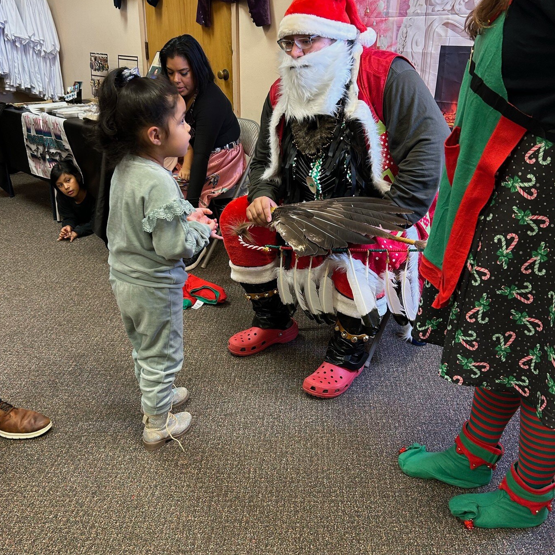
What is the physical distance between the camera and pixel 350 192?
5.05 feet

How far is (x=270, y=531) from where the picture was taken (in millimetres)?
1170

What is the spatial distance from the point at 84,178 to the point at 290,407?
223 cm

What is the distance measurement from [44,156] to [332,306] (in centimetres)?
257

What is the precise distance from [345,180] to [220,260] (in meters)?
1.34

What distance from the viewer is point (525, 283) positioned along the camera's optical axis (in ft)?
3.00

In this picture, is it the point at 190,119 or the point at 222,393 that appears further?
the point at 190,119

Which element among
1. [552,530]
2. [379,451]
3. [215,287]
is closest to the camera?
[552,530]

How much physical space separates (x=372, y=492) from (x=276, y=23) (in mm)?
2765

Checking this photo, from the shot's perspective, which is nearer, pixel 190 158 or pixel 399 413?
pixel 399 413

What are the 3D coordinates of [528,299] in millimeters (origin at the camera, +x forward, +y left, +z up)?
(923, -490, -44)

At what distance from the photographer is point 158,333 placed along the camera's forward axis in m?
1.32

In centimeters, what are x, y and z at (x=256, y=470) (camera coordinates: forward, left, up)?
(135, 6, -55)

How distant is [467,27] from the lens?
36.1 inches

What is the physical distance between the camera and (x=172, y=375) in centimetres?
136

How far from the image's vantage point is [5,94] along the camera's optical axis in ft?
15.2

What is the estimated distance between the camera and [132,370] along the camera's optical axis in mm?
1799

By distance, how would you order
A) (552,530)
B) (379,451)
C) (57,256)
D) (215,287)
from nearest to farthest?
(552,530) < (379,451) < (215,287) < (57,256)

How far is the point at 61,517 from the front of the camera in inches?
47.8

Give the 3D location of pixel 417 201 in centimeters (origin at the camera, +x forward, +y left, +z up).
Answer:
(146, -43, 23)

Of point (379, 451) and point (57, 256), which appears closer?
point (379, 451)

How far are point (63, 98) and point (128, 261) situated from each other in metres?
3.40

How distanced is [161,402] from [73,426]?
14.2 inches
